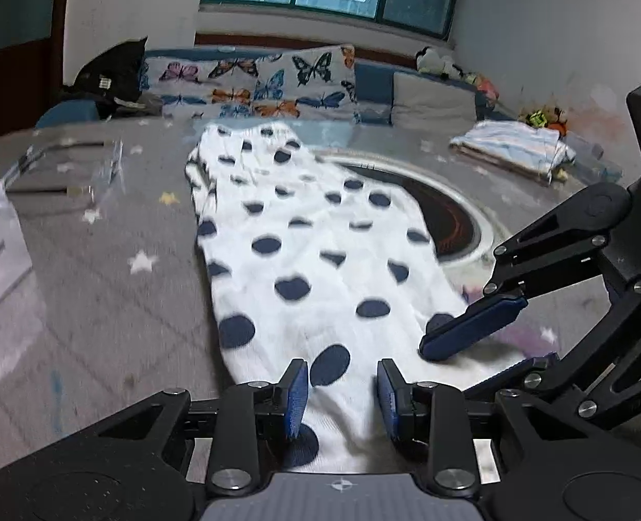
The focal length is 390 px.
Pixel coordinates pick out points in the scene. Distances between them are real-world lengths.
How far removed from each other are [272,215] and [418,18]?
10.593ft

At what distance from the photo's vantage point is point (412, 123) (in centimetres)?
213.9

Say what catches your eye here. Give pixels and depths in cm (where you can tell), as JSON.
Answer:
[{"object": "butterfly-print sofa", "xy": [259, 84], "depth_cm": 183.9}, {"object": "clear plastic tray", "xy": [68, 166]}, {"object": "folded striped cloth", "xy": [516, 146], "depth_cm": 63.9}, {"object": "grey star-patterned table", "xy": [125, 306], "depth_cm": 22.3}, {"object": "round inset hob", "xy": [460, 223], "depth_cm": 40.3}]

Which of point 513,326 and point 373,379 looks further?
point 513,326

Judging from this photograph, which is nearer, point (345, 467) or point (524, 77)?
point (345, 467)

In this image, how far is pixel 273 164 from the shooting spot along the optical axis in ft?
1.45

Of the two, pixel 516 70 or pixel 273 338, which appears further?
pixel 516 70

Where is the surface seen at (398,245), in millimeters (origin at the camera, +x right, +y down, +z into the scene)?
(61, -12, 298)

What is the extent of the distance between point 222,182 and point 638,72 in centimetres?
220.8

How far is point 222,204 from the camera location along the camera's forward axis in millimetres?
316

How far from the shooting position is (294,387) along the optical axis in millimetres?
127

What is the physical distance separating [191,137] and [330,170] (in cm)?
23.1

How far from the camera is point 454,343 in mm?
191

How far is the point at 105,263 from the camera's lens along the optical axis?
0.26 metres

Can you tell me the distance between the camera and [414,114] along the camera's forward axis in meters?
2.15

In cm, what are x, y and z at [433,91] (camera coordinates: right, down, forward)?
(68.3, -104.9, 214.9)

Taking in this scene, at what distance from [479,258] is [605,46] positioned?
2.22 metres

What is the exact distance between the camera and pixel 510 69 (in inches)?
89.04
